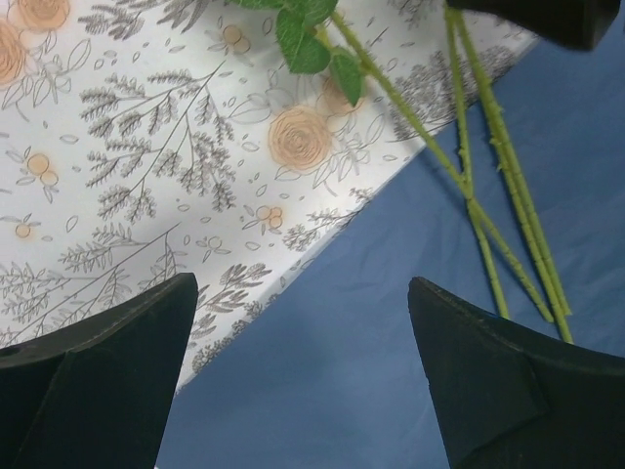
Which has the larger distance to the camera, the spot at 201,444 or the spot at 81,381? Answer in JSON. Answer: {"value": "spot at 201,444"}
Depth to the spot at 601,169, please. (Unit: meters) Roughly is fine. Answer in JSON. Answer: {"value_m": 0.26}
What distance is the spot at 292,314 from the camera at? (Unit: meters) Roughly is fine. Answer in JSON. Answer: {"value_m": 0.26}
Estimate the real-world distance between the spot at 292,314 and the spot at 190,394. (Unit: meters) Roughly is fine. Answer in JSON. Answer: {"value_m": 0.09}
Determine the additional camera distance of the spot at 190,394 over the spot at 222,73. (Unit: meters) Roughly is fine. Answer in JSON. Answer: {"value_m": 0.04}
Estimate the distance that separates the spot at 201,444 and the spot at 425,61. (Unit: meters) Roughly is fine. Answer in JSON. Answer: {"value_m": 0.30}
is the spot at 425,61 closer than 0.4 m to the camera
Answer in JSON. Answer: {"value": true}
